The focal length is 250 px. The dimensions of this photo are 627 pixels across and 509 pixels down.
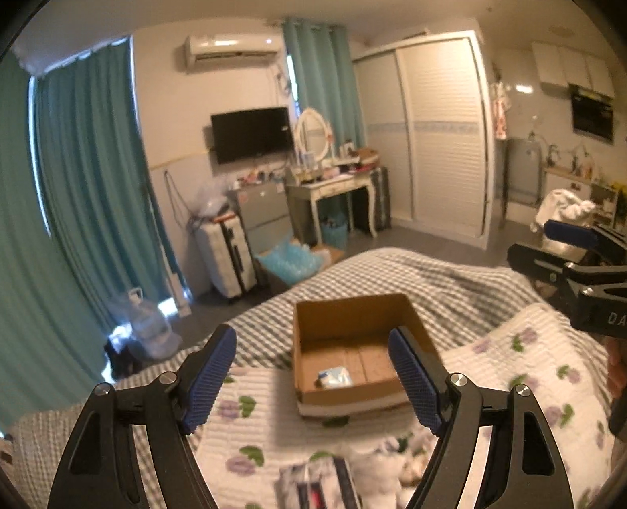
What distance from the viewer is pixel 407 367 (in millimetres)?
95

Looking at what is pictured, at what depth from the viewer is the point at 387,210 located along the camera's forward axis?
2.59m

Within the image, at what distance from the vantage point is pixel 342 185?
6.972 ft

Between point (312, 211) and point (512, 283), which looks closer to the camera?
point (512, 283)

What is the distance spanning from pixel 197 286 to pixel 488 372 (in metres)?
2.12

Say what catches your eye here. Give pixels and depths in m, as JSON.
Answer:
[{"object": "bed", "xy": [453, 275], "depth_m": 0.578}, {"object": "blue tissue pack", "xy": [334, 377], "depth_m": 0.388}, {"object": "cardboard box", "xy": [354, 347], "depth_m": 0.468}]

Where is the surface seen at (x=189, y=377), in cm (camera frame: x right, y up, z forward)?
(-4.6, -4.5, 7.5)

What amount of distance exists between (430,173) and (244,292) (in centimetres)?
204.1

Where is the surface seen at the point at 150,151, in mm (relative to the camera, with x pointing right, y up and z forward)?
(-1235, 805, 1469)

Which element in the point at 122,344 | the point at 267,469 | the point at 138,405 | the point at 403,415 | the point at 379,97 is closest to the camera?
the point at 138,405

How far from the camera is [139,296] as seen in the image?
1290mm

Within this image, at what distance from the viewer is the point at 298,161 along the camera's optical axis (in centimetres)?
219.6

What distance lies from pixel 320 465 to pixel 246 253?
1643mm

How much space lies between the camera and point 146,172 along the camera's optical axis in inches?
59.78

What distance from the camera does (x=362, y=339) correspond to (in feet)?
1.59

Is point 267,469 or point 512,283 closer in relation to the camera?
point 267,469

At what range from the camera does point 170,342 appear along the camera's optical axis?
1352 millimetres

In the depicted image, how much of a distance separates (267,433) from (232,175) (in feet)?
6.43
